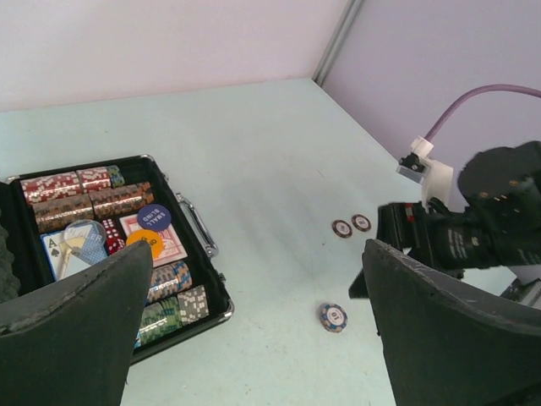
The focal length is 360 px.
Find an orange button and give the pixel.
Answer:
(143, 243)

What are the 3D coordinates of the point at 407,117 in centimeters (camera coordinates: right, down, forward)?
(33.5, -21.0, 89.4)

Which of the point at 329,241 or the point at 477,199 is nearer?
the point at 477,199

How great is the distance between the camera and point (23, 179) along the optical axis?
0.479 metres

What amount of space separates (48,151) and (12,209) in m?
0.157

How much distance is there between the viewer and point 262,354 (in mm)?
478

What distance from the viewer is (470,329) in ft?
0.244

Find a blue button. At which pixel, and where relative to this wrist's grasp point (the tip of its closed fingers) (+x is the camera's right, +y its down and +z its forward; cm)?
[154,217], offset (-16.3, 0.3, 37.3)

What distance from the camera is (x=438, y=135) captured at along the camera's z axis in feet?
2.784

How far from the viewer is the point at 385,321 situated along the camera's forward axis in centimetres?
12.3

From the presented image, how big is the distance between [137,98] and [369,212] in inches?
20.56

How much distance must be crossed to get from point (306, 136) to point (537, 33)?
462 millimetres

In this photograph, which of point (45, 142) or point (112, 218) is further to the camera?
point (45, 142)

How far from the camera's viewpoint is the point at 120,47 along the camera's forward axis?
2.107 ft

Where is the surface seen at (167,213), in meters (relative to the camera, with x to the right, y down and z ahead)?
(-0.152, 0.016, 0.533)

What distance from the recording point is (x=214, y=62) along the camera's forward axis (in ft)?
2.603

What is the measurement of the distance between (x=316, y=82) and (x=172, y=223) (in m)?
0.702

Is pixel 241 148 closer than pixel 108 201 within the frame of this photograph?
No

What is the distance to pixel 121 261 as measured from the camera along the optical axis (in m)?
0.116
